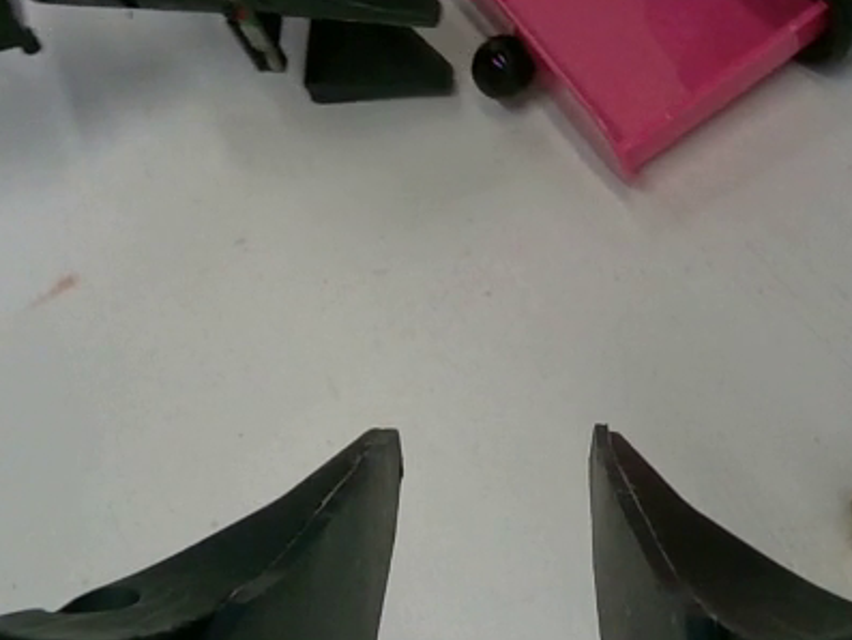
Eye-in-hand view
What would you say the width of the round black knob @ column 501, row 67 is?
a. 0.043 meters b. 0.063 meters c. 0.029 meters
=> c
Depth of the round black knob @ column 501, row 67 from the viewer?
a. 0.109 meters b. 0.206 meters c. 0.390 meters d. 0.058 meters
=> c
